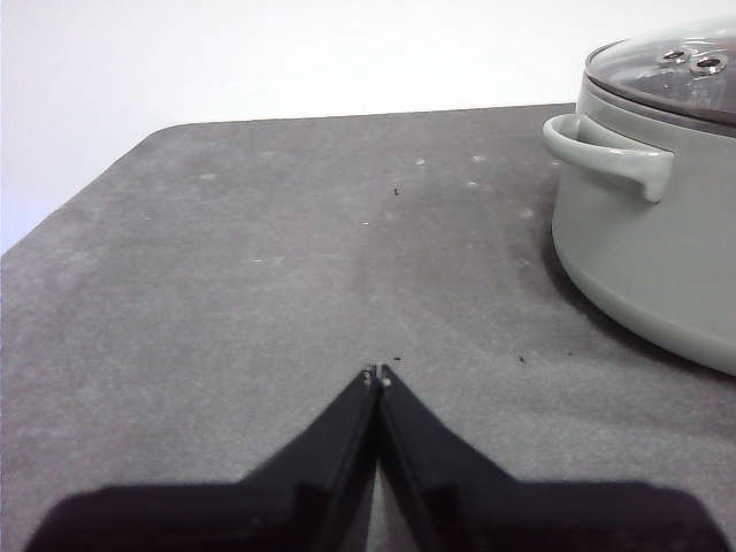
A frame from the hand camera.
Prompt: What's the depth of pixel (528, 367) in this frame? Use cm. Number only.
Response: 30.1

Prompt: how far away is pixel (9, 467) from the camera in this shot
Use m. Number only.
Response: 0.264

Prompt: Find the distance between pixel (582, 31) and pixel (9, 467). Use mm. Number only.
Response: 782

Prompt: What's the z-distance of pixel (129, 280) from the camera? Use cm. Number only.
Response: 40.9

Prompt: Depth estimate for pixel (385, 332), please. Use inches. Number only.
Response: 13.2

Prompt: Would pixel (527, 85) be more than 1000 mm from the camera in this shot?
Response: no

